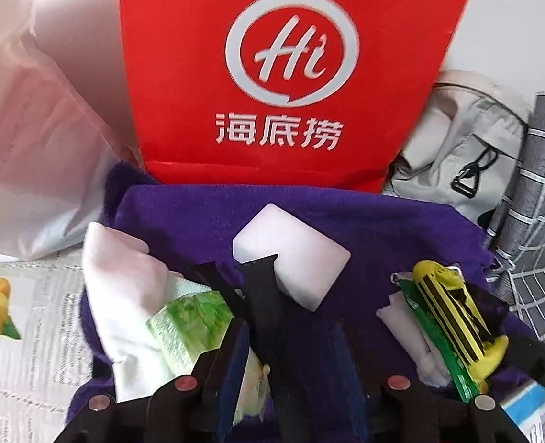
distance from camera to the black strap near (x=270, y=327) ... 7.4 in
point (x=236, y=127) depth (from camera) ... 8.4 in
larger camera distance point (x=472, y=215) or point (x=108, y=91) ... point (x=472, y=215)
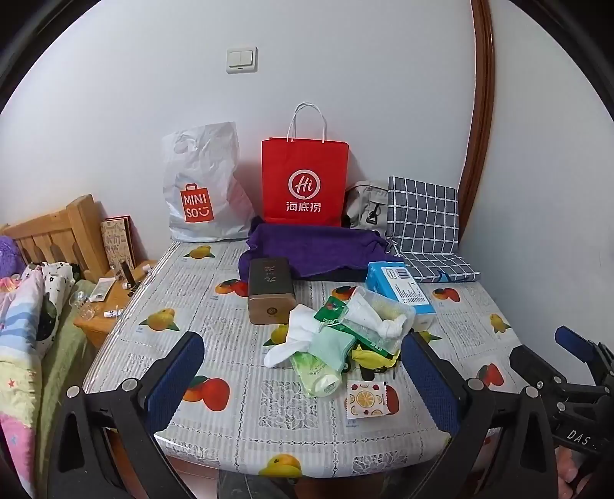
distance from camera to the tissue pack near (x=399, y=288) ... 16.6 in
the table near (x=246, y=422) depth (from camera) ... 10.1 in
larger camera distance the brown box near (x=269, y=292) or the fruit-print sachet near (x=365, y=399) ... the brown box
